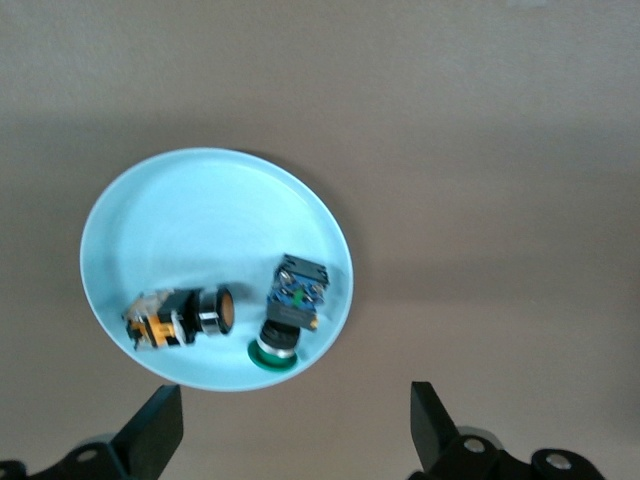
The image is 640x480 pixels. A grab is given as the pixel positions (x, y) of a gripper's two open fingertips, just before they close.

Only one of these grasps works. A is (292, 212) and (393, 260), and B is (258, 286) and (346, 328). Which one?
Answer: B

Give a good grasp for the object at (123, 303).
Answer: [[252, 289], [348, 332]]

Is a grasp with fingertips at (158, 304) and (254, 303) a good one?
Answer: No

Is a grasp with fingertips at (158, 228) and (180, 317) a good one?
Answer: No

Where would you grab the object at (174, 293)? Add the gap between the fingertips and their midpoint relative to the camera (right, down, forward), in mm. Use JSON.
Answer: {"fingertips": [[171, 261], [202, 349]], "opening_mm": 74, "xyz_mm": [-99, 46, 282]}

